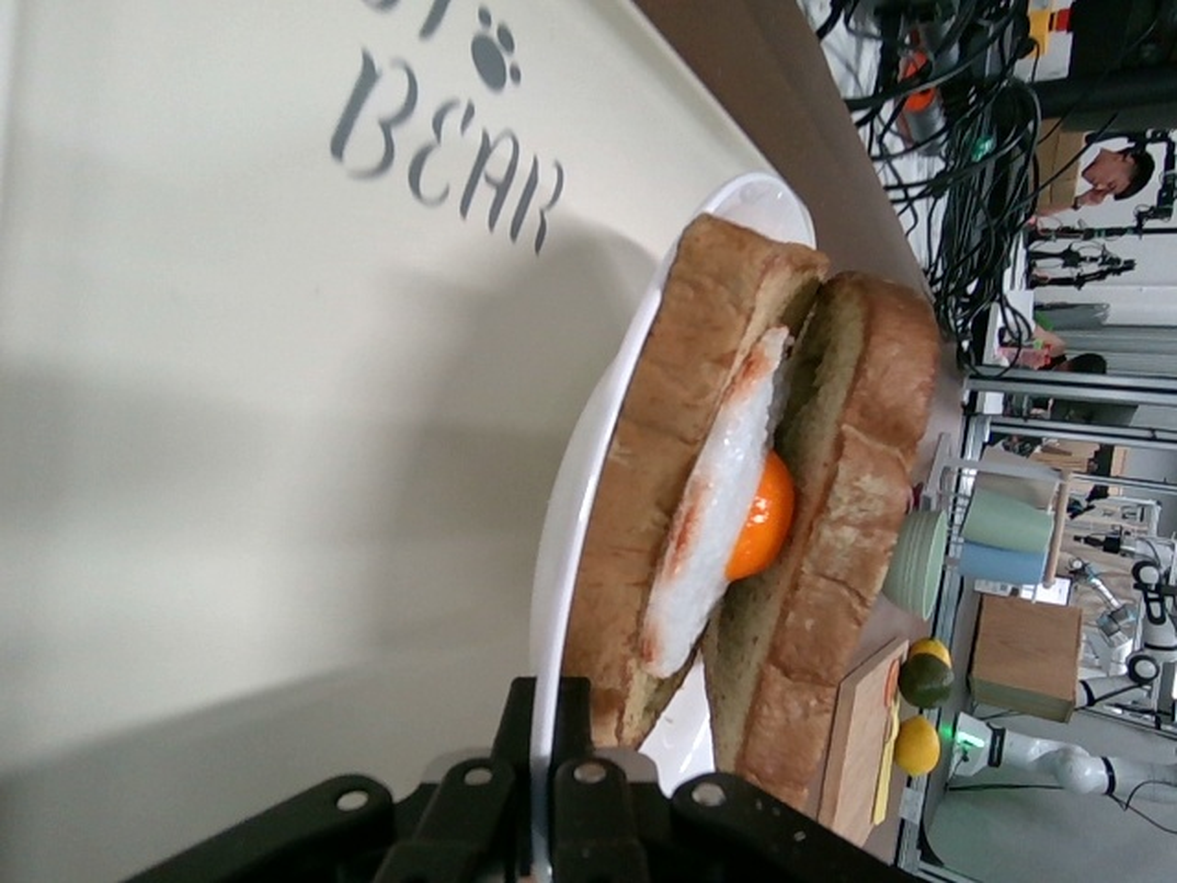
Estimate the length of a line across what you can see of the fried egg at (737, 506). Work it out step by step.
Actual size ≈ 7.3 cm
Edges: (672, 672), (785, 385)
Size in pixels = √((785 - 672)² + (672 - 385)²) = 308 px
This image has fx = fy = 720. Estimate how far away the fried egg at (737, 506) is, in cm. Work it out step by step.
Depth = focal length × actual size / size in pixels = 720 × 7.3 / 308 = 17.1 cm
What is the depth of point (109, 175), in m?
0.118
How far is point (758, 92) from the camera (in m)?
0.341
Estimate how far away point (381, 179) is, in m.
0.163
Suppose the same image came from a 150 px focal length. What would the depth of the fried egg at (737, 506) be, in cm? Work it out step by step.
Depth = focal length × actual size / size in pixels = 150 × 7.3 / 308 = 3.6 cm
